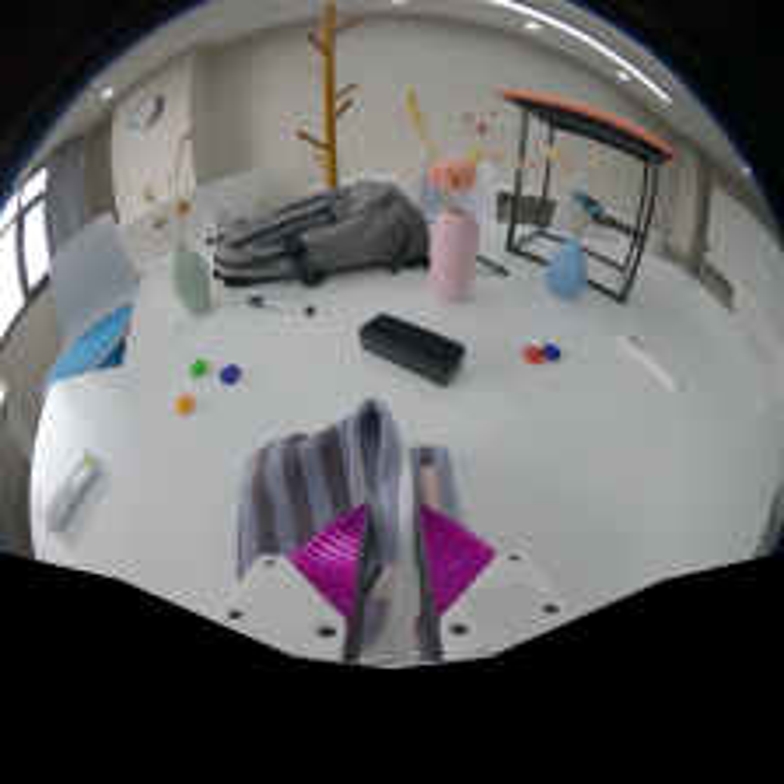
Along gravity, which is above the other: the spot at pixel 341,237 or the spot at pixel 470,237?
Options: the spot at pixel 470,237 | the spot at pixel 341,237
the spot at pixel 470,237

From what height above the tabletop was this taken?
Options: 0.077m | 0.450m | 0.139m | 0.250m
0.250m

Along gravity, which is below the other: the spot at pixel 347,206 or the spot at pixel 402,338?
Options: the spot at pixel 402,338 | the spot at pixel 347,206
the spot at pixel 402,338

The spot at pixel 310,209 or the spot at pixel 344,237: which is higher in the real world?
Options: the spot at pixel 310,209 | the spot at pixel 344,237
the spot at pixel 310,209

